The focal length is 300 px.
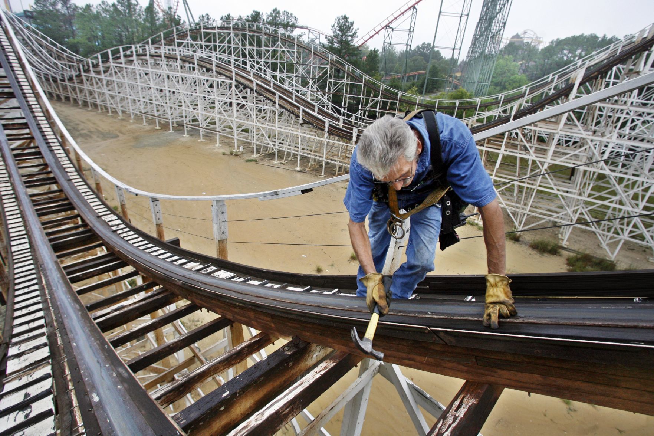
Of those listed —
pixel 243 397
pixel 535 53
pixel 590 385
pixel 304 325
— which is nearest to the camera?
pixel 590 385

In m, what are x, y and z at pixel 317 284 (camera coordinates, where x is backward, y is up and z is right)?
(-2.40, -0.53, -0.07)

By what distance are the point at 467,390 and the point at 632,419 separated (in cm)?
463

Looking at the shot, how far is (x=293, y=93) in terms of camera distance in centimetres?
1180

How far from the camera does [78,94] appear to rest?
19.1 meters

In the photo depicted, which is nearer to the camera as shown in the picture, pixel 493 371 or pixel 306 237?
pixel 493 371

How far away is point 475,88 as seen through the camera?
845 inches

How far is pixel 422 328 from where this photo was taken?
1127 millimetres

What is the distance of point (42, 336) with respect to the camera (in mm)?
2252

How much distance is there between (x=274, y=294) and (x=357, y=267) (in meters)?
4.87

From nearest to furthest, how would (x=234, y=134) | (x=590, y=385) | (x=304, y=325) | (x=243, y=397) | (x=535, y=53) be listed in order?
1. (x=590, y=385)
2. (x=243, y=397)
3. (x=304, y=325)
4. (x=234, y=134)
5. (x=535, y=53)

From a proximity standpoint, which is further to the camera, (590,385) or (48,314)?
(48,314)

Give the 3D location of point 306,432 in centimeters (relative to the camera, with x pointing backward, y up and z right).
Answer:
(-171, -121, -11)

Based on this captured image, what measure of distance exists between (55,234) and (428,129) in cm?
493

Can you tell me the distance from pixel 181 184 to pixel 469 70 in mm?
24144

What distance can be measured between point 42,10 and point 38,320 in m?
50.9

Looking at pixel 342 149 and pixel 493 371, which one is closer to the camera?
pixel 493 371

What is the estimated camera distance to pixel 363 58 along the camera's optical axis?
2881 cm

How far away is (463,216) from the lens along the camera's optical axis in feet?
5.46

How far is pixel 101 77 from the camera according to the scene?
16.2 metres

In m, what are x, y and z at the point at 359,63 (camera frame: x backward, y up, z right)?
(-22.59, 11.55, 2.41)

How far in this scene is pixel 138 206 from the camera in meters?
8.68

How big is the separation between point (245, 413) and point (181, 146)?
14.0 meters
